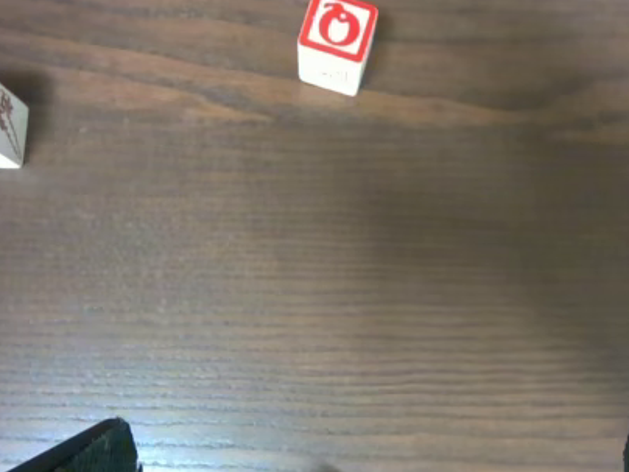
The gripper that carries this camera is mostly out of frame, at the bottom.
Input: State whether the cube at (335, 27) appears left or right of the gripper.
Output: left
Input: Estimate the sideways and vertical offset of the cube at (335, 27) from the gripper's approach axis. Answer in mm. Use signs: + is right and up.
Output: -18, 78
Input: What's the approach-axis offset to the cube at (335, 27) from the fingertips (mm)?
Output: 174
